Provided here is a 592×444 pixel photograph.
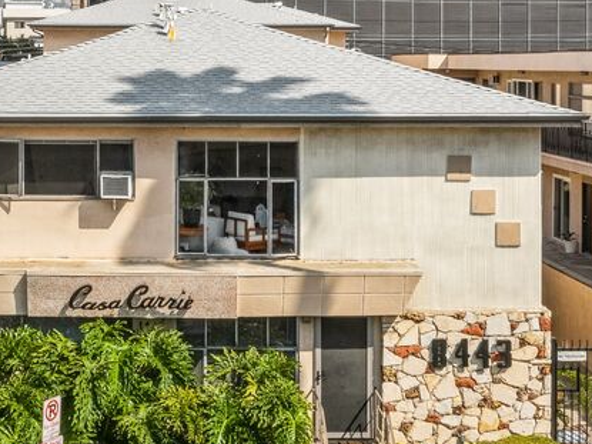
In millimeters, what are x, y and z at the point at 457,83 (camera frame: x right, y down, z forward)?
(2692, -2336, 21175)

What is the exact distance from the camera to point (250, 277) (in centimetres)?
1847

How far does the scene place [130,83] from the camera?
2017cm

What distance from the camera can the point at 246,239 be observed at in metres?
19.7

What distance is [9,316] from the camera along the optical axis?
1840 cm

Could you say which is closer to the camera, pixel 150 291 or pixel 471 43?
pixel 150 291

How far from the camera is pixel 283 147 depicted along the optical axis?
19.6m

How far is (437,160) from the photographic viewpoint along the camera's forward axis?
64.6 ft

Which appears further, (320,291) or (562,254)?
(562,254)

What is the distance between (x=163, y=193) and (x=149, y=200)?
0.83ft

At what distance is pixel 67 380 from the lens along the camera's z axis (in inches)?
679

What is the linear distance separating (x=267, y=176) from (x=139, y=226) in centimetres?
218

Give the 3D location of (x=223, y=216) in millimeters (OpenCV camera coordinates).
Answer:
(-1163, -91, 19615)

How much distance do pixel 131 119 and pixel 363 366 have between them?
5267 millimetres

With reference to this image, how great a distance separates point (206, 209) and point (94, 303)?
8.36ft

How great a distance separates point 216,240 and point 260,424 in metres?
3.62

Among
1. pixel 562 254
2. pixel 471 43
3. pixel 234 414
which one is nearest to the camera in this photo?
pixel 234 414

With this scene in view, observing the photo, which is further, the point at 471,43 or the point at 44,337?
the point at 471,43

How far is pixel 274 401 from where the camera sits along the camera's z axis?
1739 cm

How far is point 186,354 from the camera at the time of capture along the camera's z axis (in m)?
18.1

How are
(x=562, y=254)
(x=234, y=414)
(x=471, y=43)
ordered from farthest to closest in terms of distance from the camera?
1. (x=471, y=43)
2. (x=562, y=254)
3. (x=234, y=414)

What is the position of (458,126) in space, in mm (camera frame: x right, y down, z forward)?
(2503, -1488, 19533)

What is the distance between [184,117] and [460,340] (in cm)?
554
